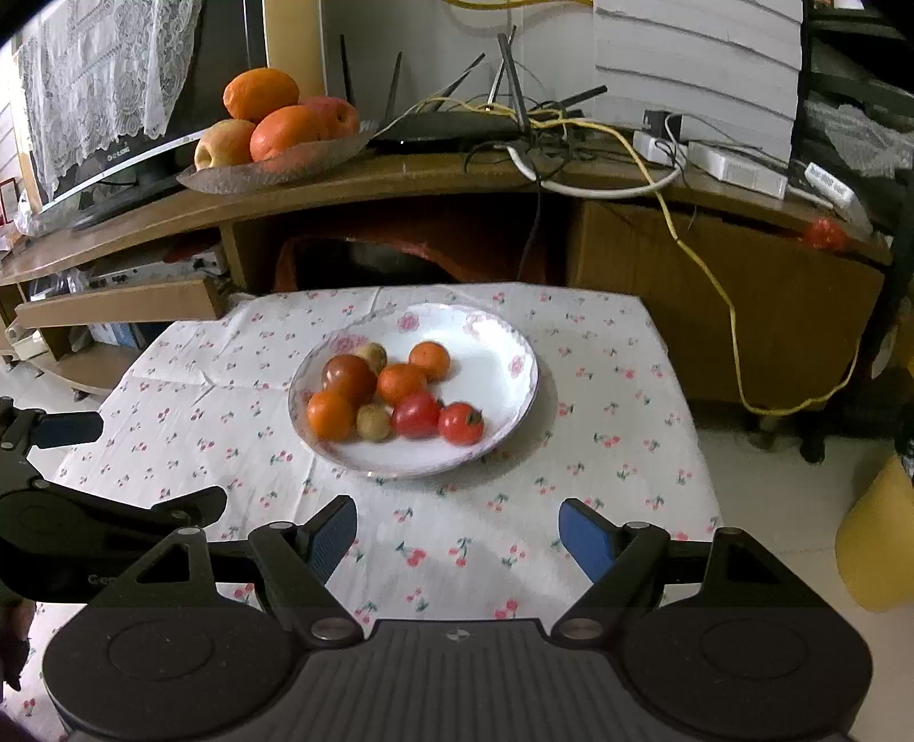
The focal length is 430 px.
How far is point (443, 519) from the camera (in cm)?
24.9
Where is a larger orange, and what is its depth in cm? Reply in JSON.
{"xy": [261, 91], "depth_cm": 33.8}
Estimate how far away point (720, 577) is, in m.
0.063
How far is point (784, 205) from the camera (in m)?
0.361
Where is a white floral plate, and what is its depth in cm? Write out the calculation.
Position in the image: (493, 362)
Endpoints: (289, 407), (537, 374)
Size in the image = sqrt((537 - 289)^2 + (407 - 374)^2) = 250 px
Physical size ≈ 17.6 cm
Distance = focal length * physical size / size in the image = 430 * 17.6 / 250 = 30.3 cm
